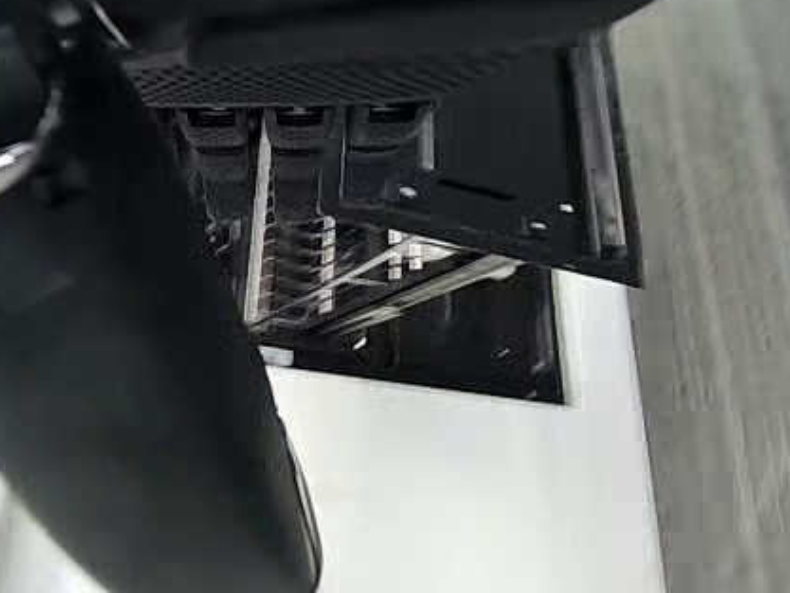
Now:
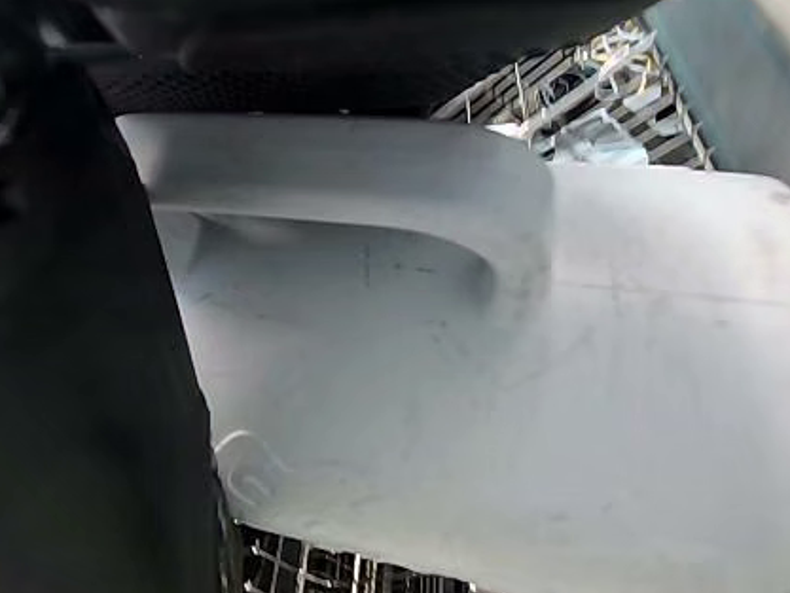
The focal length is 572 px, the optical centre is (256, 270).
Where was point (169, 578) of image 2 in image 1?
on the gripper
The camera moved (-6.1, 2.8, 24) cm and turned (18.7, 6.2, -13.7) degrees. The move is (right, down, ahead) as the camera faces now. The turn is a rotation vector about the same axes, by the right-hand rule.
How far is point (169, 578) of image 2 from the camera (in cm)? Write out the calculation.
Same point in image 1: it moves with the camera, so can't triangulate
Depth by eye ~ 7.5 cm
